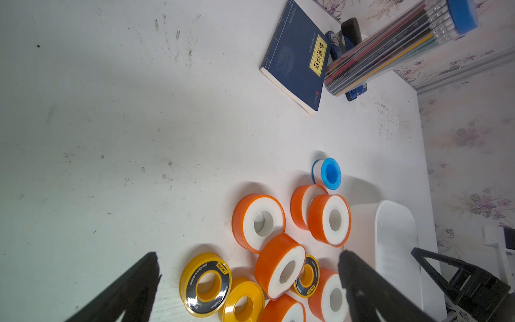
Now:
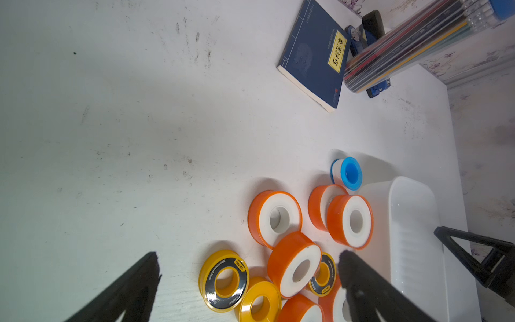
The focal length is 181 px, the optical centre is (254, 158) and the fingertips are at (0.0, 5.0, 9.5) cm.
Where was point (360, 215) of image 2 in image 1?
[338, 214]
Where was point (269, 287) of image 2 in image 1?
[253, 287]
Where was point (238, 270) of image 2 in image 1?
[220, 273]
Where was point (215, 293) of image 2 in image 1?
[197, 297]
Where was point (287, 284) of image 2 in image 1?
[274, 286]
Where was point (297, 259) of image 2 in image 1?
[284, 261]
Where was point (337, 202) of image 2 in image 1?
[317, 202]
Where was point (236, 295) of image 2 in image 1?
[219, 298]
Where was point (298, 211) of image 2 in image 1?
[281, 214]
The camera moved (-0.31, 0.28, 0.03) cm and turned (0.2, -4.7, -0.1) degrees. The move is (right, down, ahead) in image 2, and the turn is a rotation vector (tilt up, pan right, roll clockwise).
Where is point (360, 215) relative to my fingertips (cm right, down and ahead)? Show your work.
Match in image 1: (338, 214)
Lens distortion: small
Without the rotation = (338, 214) rotated by (-0.2, 4.7, 0.1) degrees = (357, 217)
Shift in x = 357 - 360 = -3 px, too small to triangulate
Depth by eye ≈ 27.1 cm
Right of the camera ≈ 15.8 cm
Down from the camera ≈ 8.0 cm
Offset = (right, down, depth) - fingertips = (15.8, 8.0, 27.1) - (0.0, 5.0, 9.5) = (15.8, 3.0, 17.6) cm
Between the fingers? no
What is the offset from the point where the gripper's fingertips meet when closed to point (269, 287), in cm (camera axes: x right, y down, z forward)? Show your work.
Match in image 1: (253, 287)
Lens distortion: small
Without the rotation = (253, 287) rotated by (-0.2, 4.7, 0.1) degrees = (268, 288)
Shift in x = 268 - 269 = -1 px, too small to triangulate
Depth by eye ≈ 22.4 cm
Right of the camera ≈ 1.8 cm
Down from the camera ≈ 15.0 cm
Offset = (right, down, depth) - fingertips = (1.8, 15.0, 22.4) - (0.0, 5.0, 9.5) = (1.8, 10.0, 12.9) cm
Between the fingers? no
